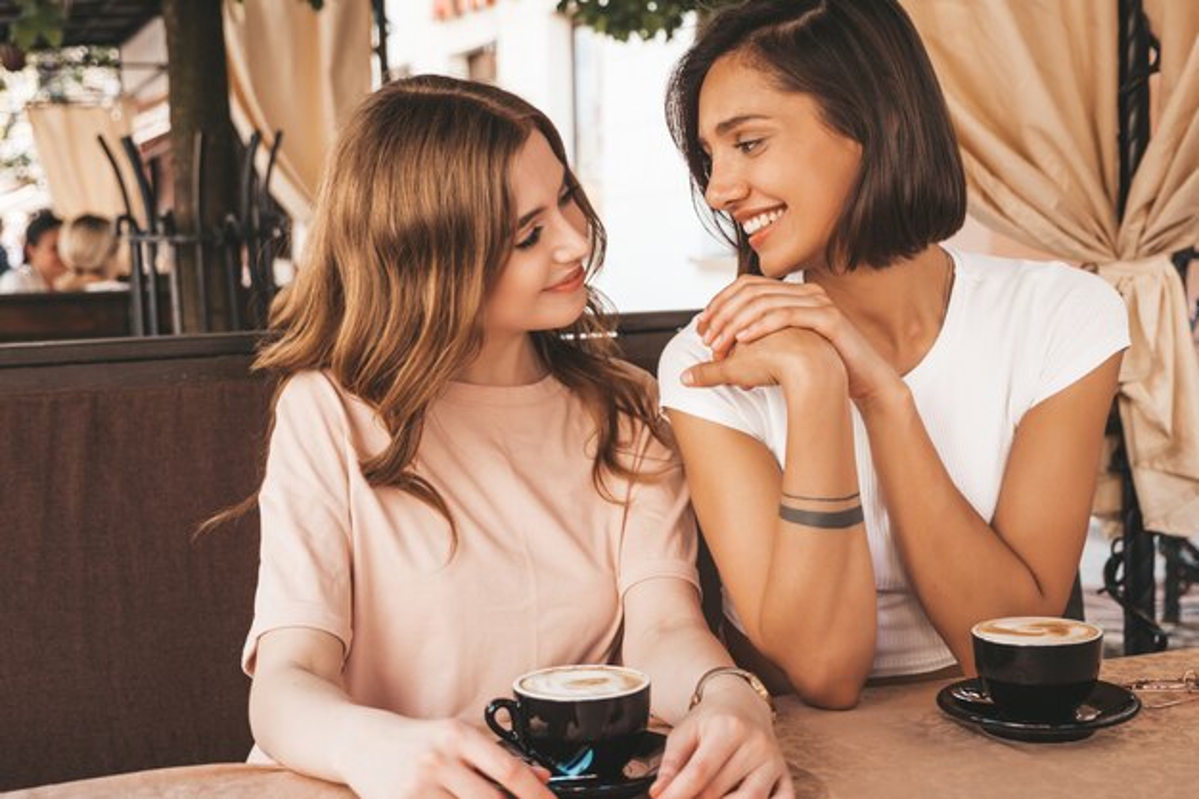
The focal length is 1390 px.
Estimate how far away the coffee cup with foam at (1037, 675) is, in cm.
123.3
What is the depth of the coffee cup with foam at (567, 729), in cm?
111.1
